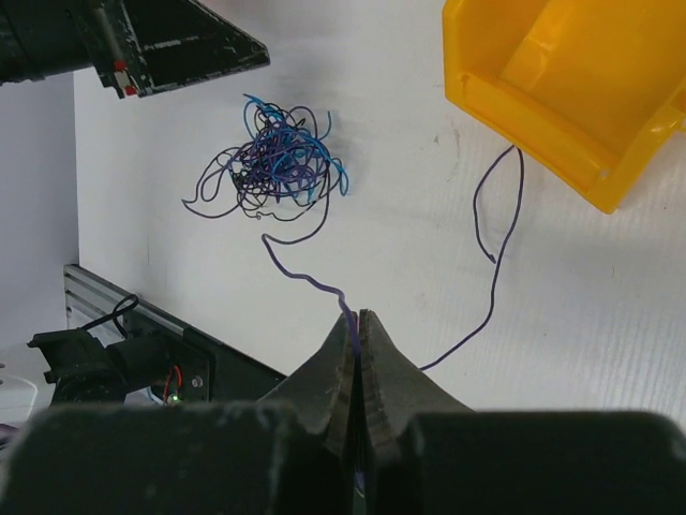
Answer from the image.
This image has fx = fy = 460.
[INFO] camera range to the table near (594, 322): 271 millimeters.
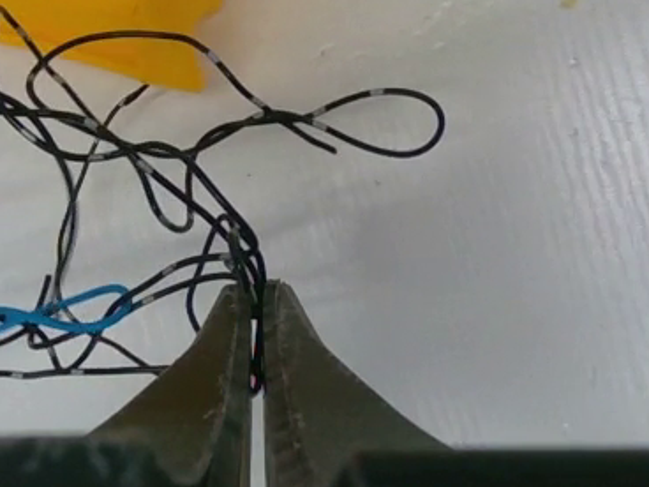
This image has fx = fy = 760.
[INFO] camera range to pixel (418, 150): 218 millimeters.
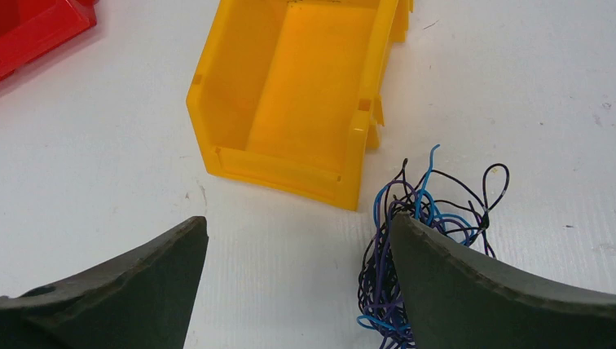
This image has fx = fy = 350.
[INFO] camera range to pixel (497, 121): 255 millimeters.
